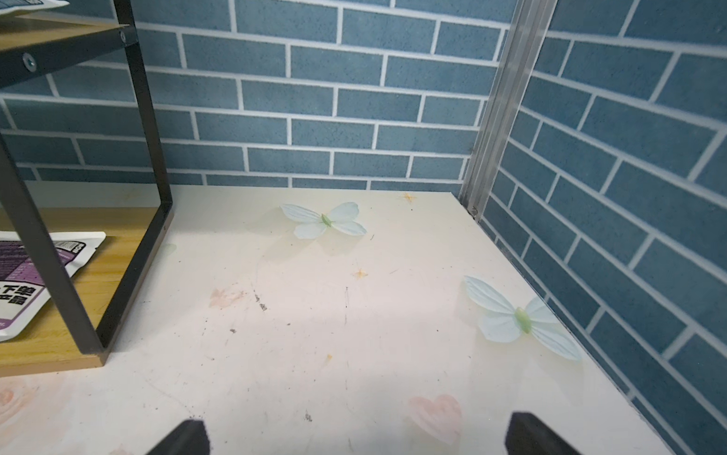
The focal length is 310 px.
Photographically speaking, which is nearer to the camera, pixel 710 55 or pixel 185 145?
pixel 710 55

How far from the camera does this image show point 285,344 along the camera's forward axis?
0.24 meters

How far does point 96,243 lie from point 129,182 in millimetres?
186

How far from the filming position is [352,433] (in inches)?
7.80

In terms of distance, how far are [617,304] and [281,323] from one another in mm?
323

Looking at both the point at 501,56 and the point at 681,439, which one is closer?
the point at 681,439

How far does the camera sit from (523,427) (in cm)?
8.6

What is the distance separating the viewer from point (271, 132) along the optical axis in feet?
1.47

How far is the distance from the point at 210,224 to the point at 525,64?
17.37 inches

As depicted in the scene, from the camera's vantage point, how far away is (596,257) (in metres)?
0.34

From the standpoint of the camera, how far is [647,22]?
31.5 centimetres

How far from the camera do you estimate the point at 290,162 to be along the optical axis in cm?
47.1

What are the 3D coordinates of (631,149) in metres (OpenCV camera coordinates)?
(0.254, -0.068, 0.319)

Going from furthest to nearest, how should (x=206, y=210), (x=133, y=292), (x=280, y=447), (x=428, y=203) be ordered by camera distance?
1. (x=428, y=203)
2. (x=206, y=210)
3. (x=133, y=292)
4. (x=280, y=447)

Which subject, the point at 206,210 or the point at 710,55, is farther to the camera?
the point at 206,210

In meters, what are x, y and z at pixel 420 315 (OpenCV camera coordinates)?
(0.053, 0.077, 0.294)

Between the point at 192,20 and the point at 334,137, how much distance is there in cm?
21.0

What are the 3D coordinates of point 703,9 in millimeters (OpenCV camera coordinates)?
(268, -161, 275)

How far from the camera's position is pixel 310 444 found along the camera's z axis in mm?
189

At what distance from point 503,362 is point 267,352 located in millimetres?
194

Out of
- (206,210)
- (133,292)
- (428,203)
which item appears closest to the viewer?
(133,292)

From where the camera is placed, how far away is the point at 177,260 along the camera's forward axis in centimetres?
30.2

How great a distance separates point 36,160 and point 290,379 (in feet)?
1.55
